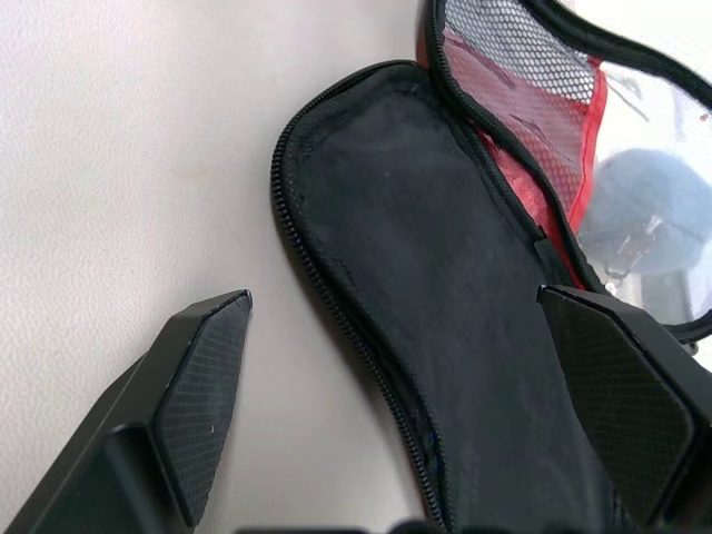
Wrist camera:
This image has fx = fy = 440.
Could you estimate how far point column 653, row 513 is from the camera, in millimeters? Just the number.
66
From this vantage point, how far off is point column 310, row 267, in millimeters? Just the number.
119
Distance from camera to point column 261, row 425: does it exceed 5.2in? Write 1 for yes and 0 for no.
0
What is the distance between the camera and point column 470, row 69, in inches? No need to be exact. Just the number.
8
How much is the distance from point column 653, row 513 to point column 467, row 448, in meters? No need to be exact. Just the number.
0.07
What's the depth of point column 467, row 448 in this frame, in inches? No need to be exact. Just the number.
5
